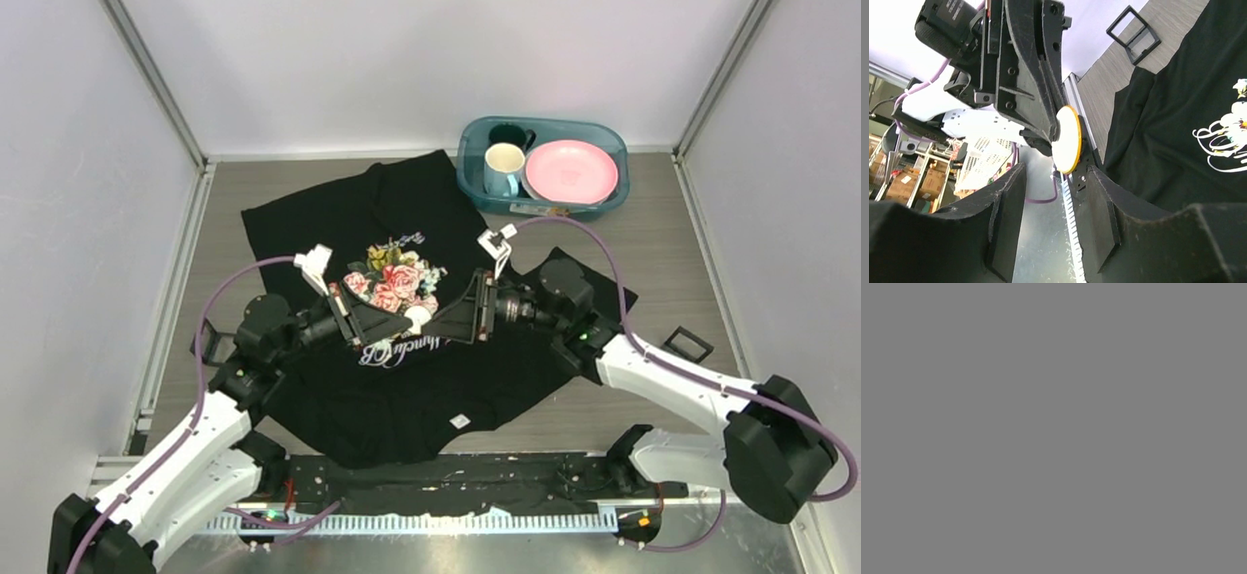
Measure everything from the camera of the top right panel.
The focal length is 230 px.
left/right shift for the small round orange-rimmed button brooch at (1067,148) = 0.008 meters to the right
